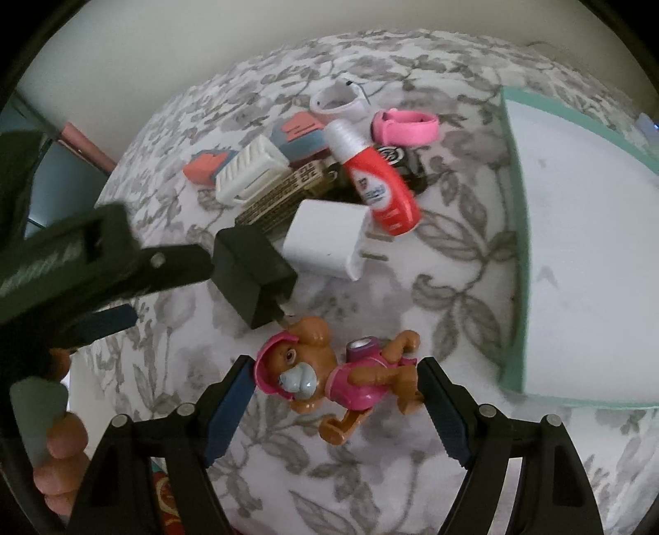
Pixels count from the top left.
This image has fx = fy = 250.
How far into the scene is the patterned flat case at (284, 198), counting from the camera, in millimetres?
153 millimetres
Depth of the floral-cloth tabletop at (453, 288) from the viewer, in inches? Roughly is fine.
5 inches
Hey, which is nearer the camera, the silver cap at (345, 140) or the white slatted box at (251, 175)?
the silver cap
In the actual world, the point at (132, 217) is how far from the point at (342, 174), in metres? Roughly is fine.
0.33 metres
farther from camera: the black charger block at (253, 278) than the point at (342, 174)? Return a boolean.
false
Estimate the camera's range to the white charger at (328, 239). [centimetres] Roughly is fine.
13 centimetres
